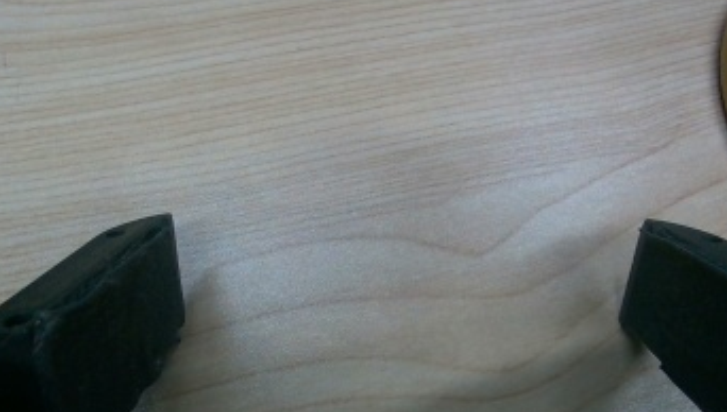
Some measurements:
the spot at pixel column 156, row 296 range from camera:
85 mm.
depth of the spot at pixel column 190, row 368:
122 mm.
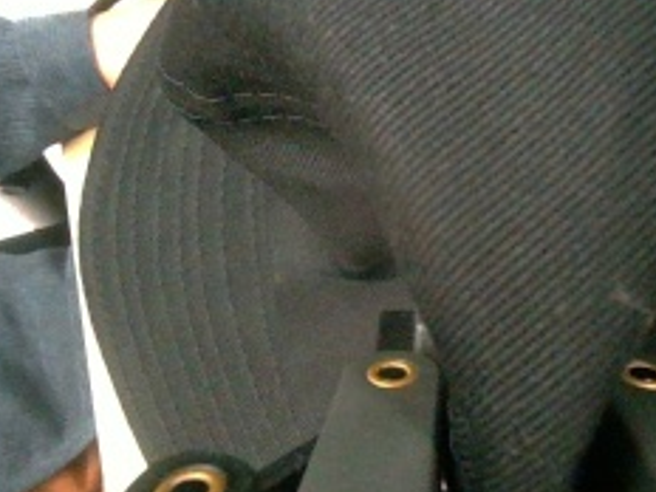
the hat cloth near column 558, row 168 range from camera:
58 mm.
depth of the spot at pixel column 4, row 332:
477 mm.
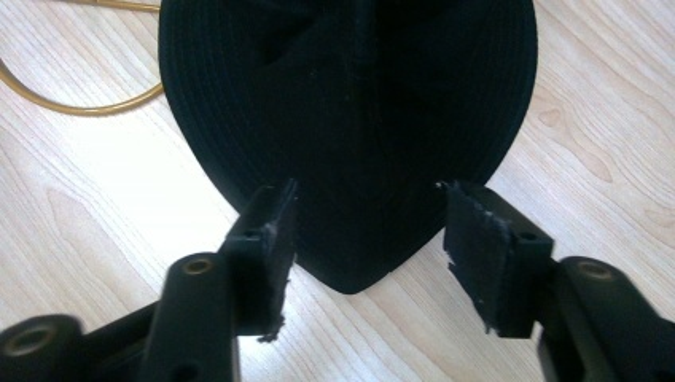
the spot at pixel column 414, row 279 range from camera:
224 mm.
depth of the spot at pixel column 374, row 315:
222 mm.
